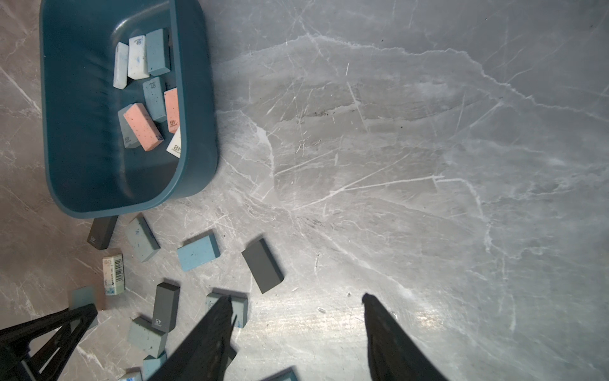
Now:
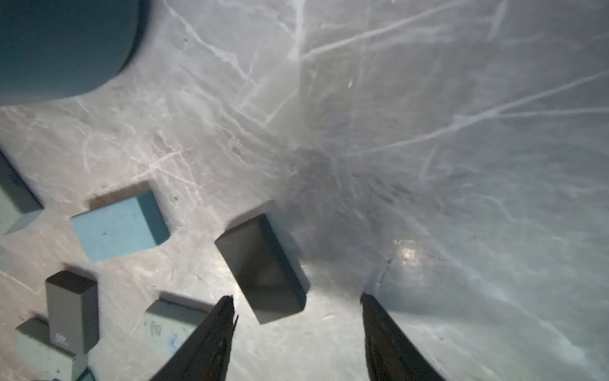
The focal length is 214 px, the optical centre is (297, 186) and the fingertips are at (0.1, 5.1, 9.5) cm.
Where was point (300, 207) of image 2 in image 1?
[277, 233]
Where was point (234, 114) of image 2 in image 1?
[250, 197]
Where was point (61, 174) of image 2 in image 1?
[172, 230]
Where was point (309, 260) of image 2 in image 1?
[284, 259]
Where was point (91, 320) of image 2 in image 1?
[174, 311]
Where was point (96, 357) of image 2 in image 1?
[171, 340]
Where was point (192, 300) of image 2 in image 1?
[229, 290]
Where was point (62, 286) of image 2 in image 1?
[165, 287]
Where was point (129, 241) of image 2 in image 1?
[203, 257]
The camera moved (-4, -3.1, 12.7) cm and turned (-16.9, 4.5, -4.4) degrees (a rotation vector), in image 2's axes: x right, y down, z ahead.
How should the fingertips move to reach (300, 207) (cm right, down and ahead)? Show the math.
Same point in image 1: (277, 233)
Lens distortion: small
Corrected for the turn = (277, 233) rotated by (16.9, -4.5, 4.4) degrees = (259, 167)
Shift in x = 259 - 300 = -41 px
Pixels from centre = 259 - 297 = -38 px
Depth = (focal length * move right - pixels from centre * move ahead) / shift = (214 * (-4) - (-38) * 12.7) / (-41) = (-856 - (-482.6)) / (-41) = -373.4 / (-41) = 9.1 cm
Right of the camera = (x - centre x) * depth / focal length = (300 - 297) * 9.1 / 214 = 0.1 cm
Down from the camera = (y - centre y) * depth / focal length = (207 - 186) * 9.1 / 214 = 0.9 cm
From the fingertips = (right, down, depth) - fingertips = (0.1, 0.9, 9.1) - (0.1, 5.1, 9.5) = (0.0, -4.2, -0.4) cm
If I closed now, would that point be between the fingertips? no
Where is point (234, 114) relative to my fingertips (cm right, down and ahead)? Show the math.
Same point in image 1: (250, 197)
Lens distortion: small, but non-square pixels can throw off triangulation
Depth: about 9.2 cm
Right of the camera: about -2.7 cm
Down from the camera: about -2.9 cm
From the fingertips = (right, down, depth) - fingertips = (-2.7, -2.9, 9.2) - (0.1, 5.1, 9.5) = (-2.8, -8.0, -0.3) cm
If I closed now, would that point be between the fingertips? no
